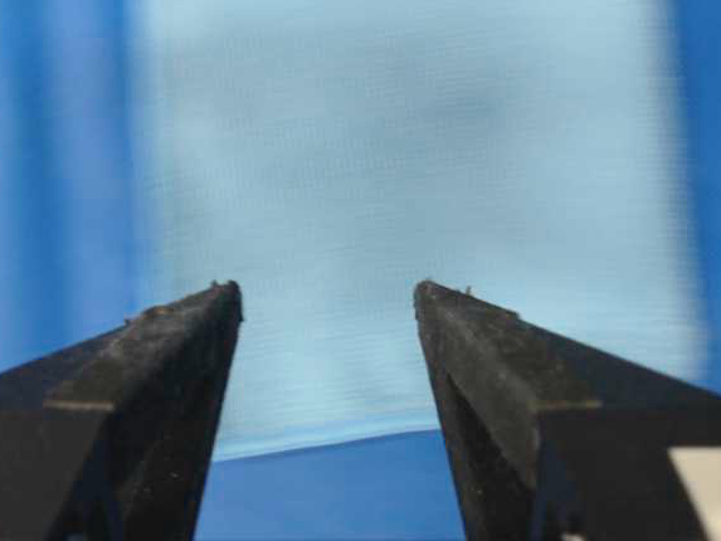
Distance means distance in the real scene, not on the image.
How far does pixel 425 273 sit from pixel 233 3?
0.102 meters

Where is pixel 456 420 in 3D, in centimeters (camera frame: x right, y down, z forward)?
(1.6, 2.5, 13.8)

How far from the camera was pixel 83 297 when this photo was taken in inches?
9.83

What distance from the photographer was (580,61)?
9.37 inches

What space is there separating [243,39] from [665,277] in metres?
0.141

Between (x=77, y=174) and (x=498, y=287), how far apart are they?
134 millimetres

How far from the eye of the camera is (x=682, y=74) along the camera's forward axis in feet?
0.776

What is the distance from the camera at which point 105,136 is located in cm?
25.3

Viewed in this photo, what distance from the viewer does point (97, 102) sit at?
255mm

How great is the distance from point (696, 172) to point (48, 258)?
0.194m

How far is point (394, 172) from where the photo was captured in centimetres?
24.0

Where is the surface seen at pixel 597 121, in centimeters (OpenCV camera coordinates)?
(6.8, -4.3, 23.6)

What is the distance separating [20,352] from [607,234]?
179 millimetres

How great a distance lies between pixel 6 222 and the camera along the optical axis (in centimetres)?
25.4

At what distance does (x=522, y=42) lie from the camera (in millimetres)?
239

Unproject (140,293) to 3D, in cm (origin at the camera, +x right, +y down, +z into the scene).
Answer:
(-6.7, 0.7, 24.8)

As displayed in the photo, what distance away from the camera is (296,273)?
24.0cm

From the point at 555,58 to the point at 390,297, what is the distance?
0.084m
